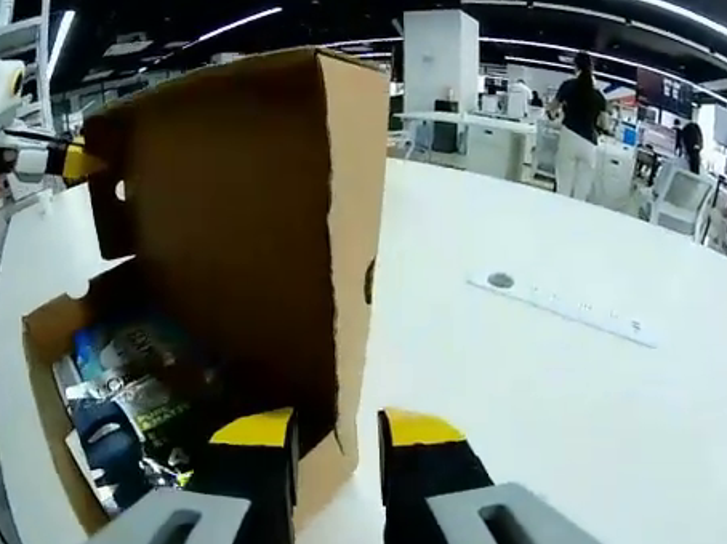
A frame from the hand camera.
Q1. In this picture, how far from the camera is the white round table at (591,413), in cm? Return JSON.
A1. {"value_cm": 24.3}

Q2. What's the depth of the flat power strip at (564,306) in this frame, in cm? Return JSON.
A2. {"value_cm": 38.8}

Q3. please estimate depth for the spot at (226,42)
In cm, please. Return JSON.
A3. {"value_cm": 518.9}

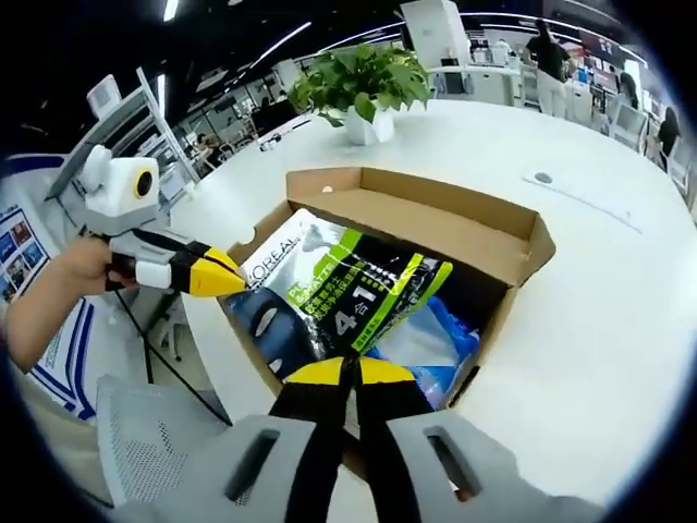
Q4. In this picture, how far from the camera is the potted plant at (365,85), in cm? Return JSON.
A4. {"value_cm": 43.2}

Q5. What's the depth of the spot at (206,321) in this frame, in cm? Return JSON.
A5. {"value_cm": 32.9}

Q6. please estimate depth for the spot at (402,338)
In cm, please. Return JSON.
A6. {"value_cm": 16.9}

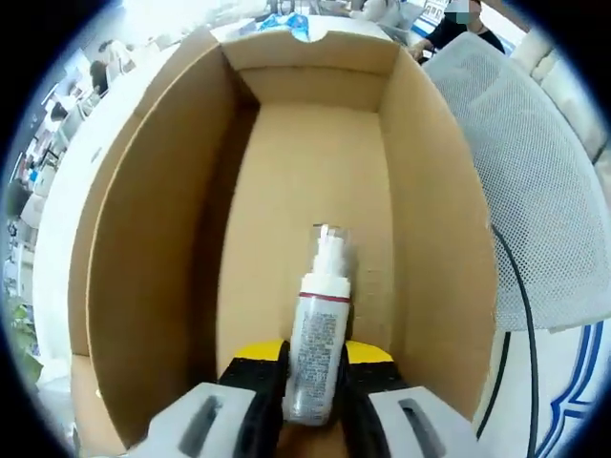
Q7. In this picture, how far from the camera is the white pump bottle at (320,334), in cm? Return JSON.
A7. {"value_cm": 9.5}

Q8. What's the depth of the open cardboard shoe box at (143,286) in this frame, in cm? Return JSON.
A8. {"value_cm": 7.5}

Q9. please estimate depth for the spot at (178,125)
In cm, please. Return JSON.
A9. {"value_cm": 8.7}

